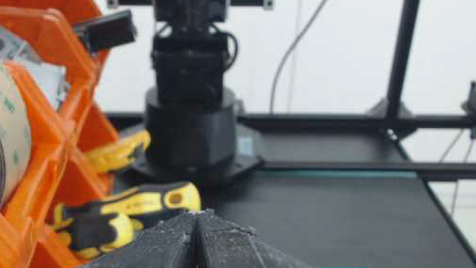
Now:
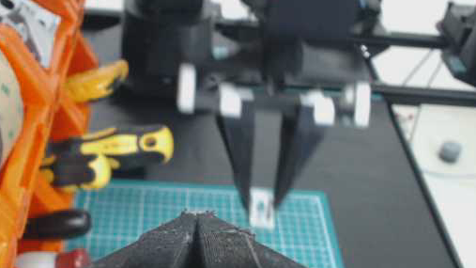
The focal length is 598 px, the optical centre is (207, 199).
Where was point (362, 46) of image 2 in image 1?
[389, 130]
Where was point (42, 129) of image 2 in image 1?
[54, 166]
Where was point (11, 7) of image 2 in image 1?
[24, 56]
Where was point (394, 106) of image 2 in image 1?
[431, 183]
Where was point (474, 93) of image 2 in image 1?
out of view
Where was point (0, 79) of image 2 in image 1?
[3, 93]
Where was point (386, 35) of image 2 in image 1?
[412, 118]
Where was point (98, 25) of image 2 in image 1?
[120, 124]
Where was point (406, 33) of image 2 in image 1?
[432, 115]
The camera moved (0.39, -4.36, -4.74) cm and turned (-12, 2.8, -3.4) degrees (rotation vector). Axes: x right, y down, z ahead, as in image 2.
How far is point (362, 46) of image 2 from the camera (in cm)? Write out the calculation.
Same point in image 1: (389, 130)
Lens distortion: small
Corrected for the turn = (389, 130) rotated by (12, -2.8, 3.4) degrees = (373, 11)
Disparity in y = 11 − 46 = -35 px
Pixels from centre = 11 − 199 = -188 px
Depth = (focal length × move down − pixels from centre × move ahead) / disparity = (598 × (-4.36) − (-188) × (-4.74)) / (-35) = (-2607.28 − 891.12) / (-35) = -3498.4 / (-35) = 100.0 cm
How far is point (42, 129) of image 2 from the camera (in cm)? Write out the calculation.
Same point in image 1: (54, 166)
Lens distortion: small
Corrected for the turn = (54, 166) rotated by (12, -2.8, 3.4) degrees = (22, 25)
Disparity in y = 25 − 129 = -104 px
Pixels from centre = 25 − 199 = -174 px
Depth = (focal length × move down − pixels from centre × move ahead) / disparity = (598 × (-4.36) − (-174) × (-4.74)) / (-104) = (-2607.28 − 824.76) / (-104) = -3432.04 / (-104) = 33.0 cm
